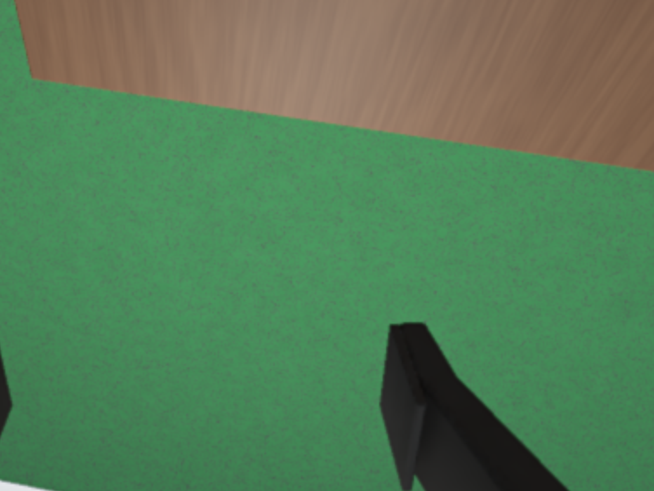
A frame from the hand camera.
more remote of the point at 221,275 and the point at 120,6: point at 221,275
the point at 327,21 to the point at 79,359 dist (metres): 2.51
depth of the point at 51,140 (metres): 1.57
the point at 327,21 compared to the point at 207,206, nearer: point at 327,21
